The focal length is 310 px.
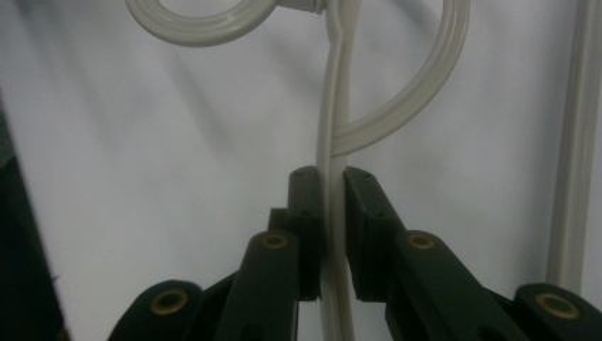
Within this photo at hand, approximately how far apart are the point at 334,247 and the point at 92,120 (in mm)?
191

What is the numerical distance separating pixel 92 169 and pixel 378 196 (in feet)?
0.610

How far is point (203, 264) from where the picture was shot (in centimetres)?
15.6

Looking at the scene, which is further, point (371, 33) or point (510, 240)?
point (371, 33)

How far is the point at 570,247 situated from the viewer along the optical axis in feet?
0.344

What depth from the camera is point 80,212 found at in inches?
7.34

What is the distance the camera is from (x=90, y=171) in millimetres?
192

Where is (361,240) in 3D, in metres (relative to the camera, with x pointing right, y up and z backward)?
(0.015, -0.018, -0.077)

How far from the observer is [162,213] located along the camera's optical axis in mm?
170

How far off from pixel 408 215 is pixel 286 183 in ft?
0.195

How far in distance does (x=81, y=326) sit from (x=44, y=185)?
95mm

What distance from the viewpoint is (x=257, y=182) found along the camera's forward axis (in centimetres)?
15.9

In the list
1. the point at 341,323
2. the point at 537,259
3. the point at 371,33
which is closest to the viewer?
the point at 341,323

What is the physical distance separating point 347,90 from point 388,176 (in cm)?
4.7

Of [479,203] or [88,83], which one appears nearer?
[479,203]

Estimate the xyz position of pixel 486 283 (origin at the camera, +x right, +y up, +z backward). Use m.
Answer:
(0.074, -0.045, -0.122)

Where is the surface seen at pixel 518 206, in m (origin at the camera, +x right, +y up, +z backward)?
(0.089, -0.015, -0.125)

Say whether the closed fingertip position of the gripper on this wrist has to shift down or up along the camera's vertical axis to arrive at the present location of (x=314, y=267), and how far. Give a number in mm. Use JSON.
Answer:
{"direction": "down", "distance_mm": 18}

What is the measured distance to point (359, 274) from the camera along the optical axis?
0.078 metres

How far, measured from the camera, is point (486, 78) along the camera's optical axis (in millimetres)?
141

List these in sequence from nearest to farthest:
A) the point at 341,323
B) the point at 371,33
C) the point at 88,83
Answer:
the point at 341,323 < the point at 371,33 < the point at 88,83

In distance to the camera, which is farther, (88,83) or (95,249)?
(88,83)

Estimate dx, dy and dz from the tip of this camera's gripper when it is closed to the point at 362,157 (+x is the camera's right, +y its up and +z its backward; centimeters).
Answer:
(2.1, 1.3, -3.3)

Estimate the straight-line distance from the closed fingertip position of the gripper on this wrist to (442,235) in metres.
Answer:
0.058

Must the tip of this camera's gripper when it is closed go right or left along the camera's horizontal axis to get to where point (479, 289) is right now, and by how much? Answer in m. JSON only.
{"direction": "right", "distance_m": 0.023}

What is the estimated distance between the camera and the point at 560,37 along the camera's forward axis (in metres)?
0.136

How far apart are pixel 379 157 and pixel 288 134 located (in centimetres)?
4.8
